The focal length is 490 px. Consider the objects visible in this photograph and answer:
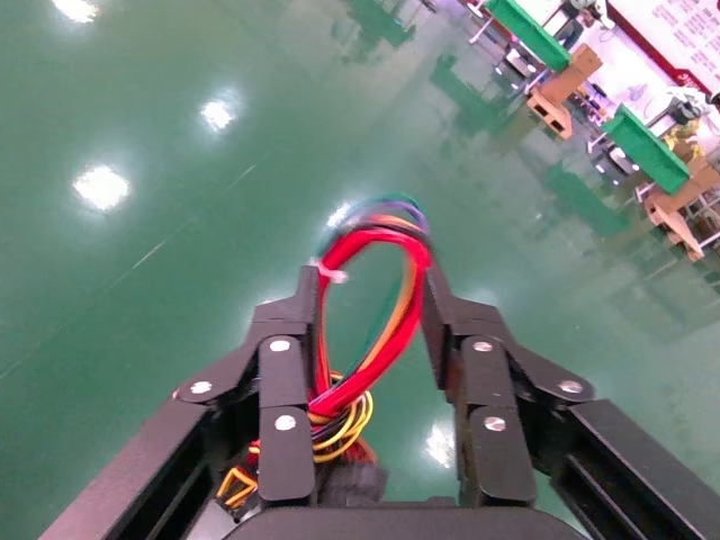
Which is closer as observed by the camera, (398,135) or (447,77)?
(398,135)

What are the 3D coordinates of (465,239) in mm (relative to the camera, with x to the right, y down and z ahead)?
(538, -159, 2555)

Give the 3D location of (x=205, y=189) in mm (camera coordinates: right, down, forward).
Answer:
(-548, -284, 1716)

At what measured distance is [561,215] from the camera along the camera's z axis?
11.316ft

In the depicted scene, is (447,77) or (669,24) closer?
(447,77)

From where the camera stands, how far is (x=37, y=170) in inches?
54.34

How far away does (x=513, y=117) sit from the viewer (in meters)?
4.023

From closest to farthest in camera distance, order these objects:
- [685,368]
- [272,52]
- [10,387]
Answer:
1. [10,387]
2. [272,52]
3. [685,368]

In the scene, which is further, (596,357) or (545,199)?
(545,199)

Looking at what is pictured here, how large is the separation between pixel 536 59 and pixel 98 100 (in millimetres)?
4294

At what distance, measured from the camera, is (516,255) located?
2.778m

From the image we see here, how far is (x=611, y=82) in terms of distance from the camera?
5389 mm

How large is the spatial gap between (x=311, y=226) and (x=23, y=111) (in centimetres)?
101.4

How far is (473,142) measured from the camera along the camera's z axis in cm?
328.8

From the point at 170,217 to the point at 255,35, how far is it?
54.24 inches

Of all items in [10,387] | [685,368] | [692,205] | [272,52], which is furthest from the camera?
[692,205]

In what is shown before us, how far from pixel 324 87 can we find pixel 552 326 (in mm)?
1732

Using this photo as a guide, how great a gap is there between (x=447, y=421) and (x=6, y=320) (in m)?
1.377

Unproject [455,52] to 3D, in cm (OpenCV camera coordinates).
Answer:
(78.0, -179.9, 409.3)

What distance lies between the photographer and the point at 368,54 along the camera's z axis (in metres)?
3.129

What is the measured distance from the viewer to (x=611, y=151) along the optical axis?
4.994 meters

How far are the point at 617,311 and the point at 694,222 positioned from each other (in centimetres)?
292.9

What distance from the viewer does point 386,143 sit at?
8.622 feet
